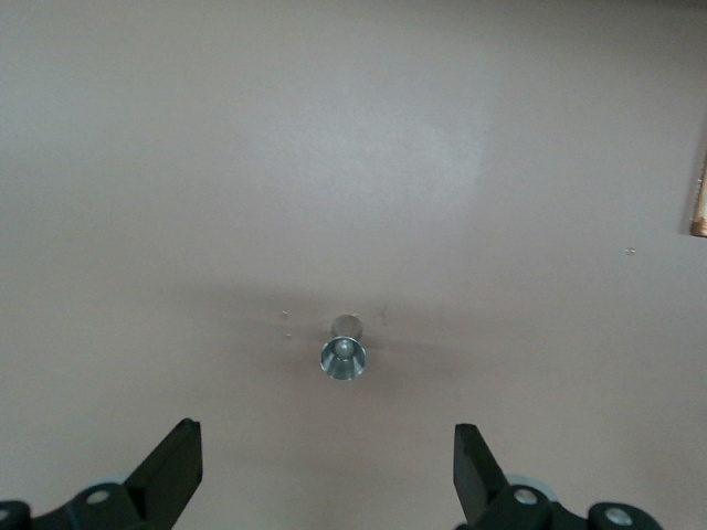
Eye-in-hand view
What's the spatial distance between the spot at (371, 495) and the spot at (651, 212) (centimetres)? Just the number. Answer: 52.3
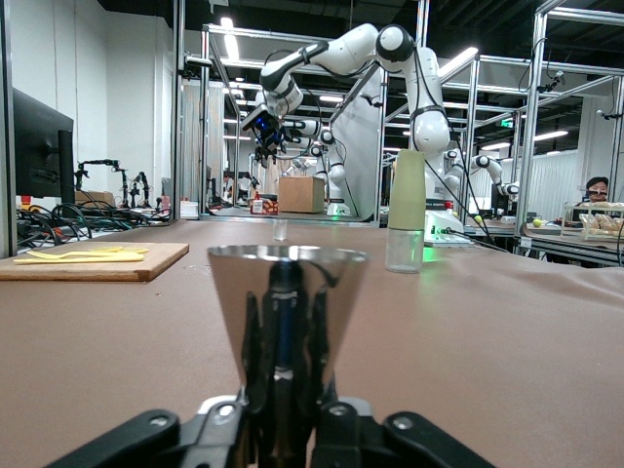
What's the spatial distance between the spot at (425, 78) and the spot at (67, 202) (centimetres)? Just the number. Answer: 127.6
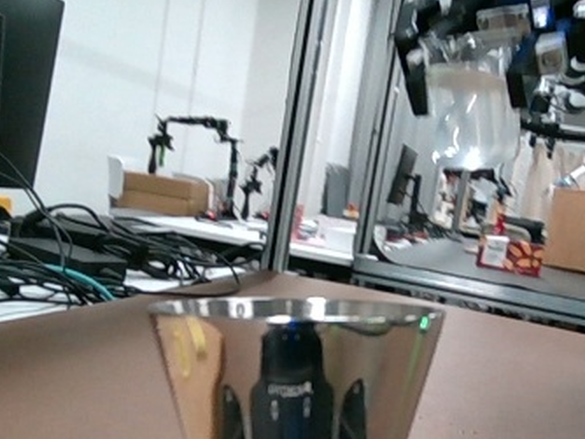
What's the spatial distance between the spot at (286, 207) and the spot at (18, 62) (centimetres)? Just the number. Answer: 50.0
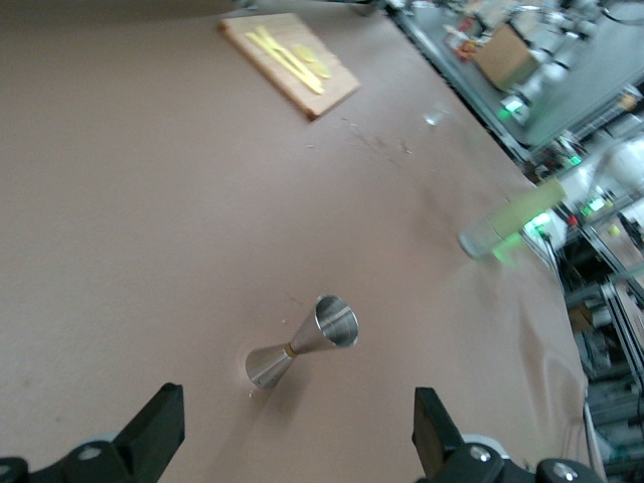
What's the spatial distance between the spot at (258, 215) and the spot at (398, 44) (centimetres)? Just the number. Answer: 144.6
